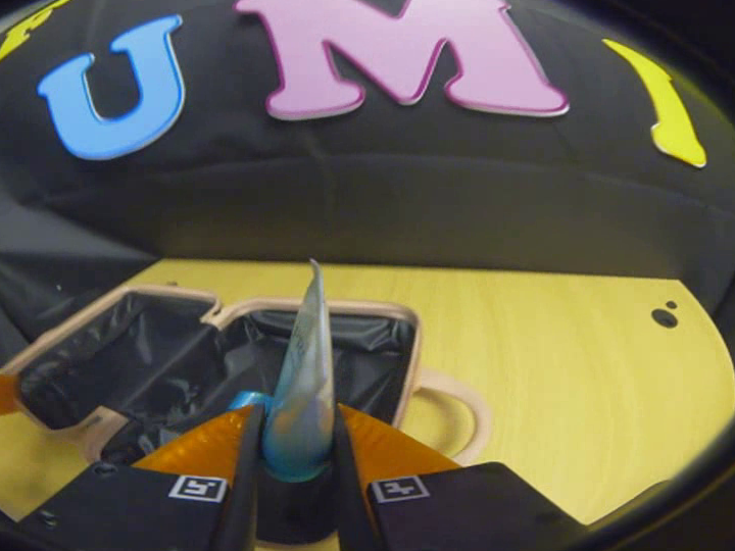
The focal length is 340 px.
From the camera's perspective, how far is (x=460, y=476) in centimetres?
7.2

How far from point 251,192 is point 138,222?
0.252 m

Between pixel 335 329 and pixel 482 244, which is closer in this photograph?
pixel 335 329

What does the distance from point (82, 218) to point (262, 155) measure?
449mm

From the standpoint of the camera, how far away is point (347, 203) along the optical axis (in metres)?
0.452

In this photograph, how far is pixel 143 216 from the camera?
0.478 m

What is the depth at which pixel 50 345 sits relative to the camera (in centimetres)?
26.9

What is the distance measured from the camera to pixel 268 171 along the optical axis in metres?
0.427

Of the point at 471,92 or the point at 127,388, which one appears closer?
the point at 127,388

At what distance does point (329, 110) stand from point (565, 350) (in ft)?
1.447

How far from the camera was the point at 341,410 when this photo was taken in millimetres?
132

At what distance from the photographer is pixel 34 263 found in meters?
0.439

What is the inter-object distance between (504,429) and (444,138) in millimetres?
367

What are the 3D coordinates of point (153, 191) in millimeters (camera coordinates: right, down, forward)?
(-349, -168, 442)

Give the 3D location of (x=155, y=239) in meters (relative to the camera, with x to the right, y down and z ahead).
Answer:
(-0.399, -0.084, 0.521)

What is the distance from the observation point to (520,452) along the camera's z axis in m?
0.232

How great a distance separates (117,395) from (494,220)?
51.6cm

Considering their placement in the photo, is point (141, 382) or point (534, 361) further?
point (534, 361)

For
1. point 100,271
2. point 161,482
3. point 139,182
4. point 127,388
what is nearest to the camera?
point 161,482

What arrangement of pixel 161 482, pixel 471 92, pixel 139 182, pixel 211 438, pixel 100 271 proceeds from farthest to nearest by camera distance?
pixel 100 271, pixel 139 182, pixel 471 92, pixel 211 438, pixel 161 482

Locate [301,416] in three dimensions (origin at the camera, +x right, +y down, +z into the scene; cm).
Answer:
(-2.0, 5.4, 9.9)

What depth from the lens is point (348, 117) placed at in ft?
1.189

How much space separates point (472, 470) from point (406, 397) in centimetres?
16.4
